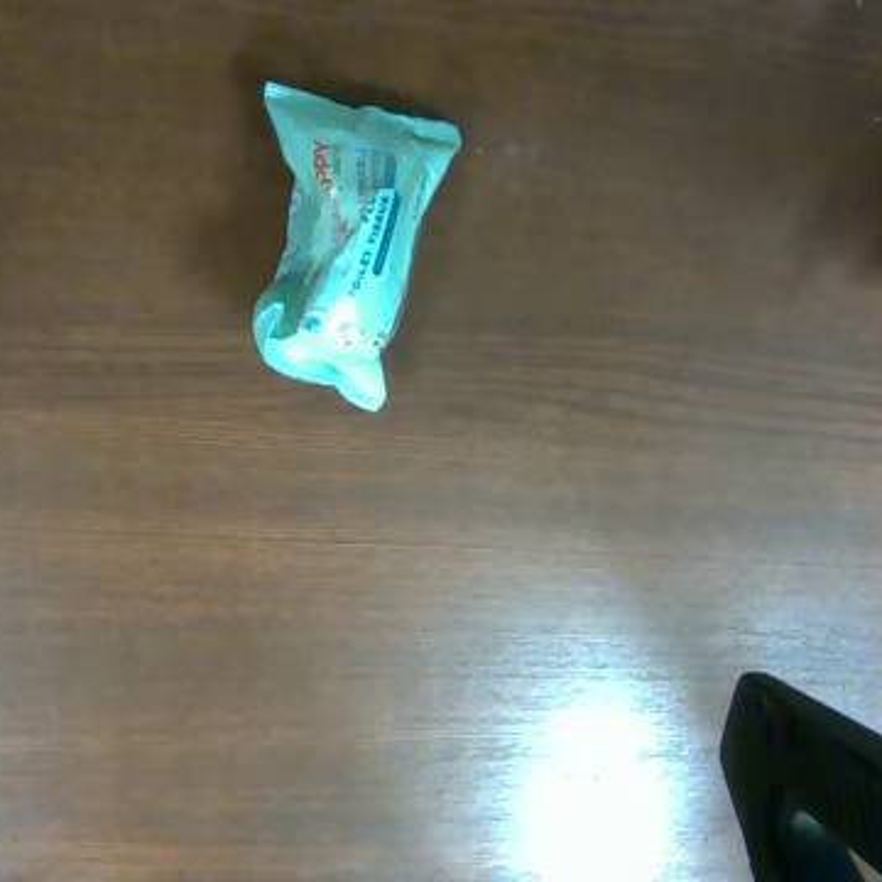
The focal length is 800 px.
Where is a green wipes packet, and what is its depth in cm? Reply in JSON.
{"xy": [371, 155], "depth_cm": 31.3}
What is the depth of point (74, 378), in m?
0.35
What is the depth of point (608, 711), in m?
0.42
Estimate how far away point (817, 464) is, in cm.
40.6
